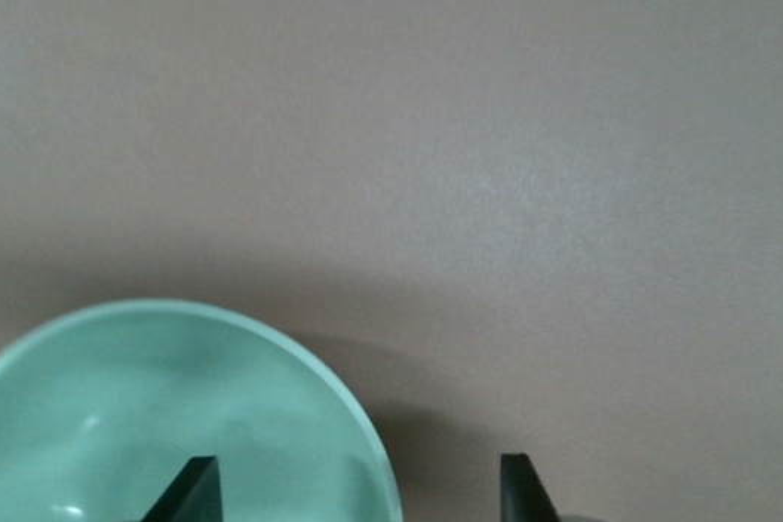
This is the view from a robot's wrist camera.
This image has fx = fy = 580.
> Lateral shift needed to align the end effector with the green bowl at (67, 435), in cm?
10.3 cm to the left, approximately.
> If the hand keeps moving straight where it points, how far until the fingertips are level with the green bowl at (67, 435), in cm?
Still 3.3 cm.
